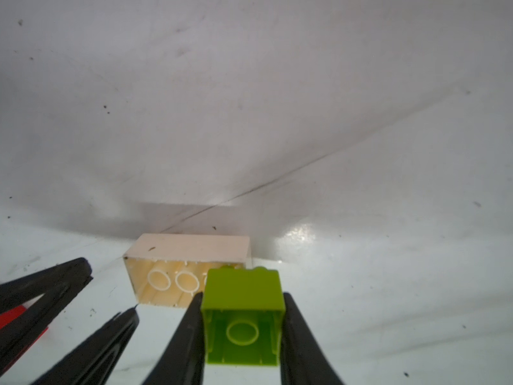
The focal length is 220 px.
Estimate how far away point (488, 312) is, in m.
0.112
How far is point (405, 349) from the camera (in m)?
0.130
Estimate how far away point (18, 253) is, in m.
0.158
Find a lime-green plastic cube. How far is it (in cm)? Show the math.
Pixel: (242, 305)
Edges: (202, 315), (283, 316)
Size in pixels = √((283 − 202)² + (316 − 315)²) = 81 px
Actual size ≈ 3.0 cm
Distance from the camera = focal length × actual size ÷ size in pixels = 220 × 3.0 ÷ 81 = 8.1 cm
